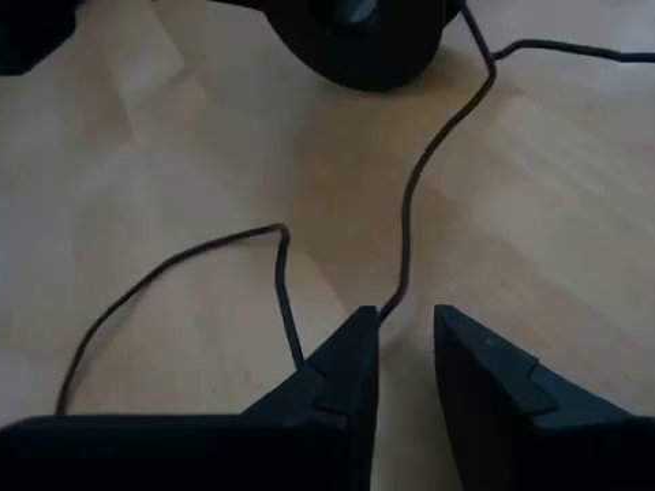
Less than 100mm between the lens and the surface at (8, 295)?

No

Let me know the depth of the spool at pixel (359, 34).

It's roughly 144mm from the lens.

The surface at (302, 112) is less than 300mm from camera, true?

Yes

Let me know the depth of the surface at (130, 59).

The depth is 284mm.

